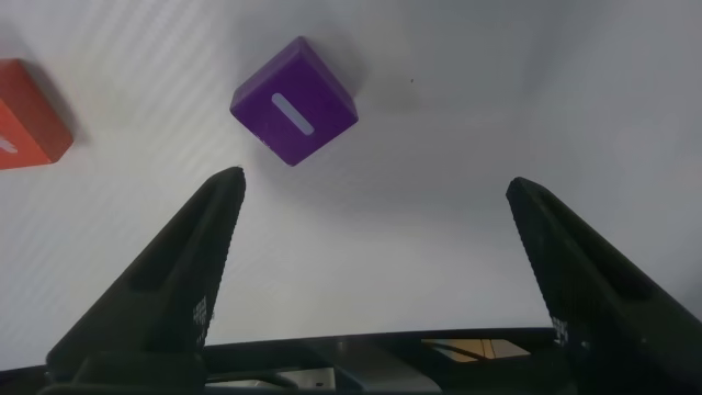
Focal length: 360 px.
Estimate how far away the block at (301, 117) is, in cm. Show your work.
Real size ~ 3.1 cm
Opposite edges: (262, 68), (323, 144)
Apparent size = sqrt((323 - 262)**2 + (144 - 68)**2) = 97 px
Depth = focal length * real size / apparent size = 360 * 3.1 / 97 = 11.5 cm
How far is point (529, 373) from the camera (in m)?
0.268
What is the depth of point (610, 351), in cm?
7.2
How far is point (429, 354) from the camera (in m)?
0.279
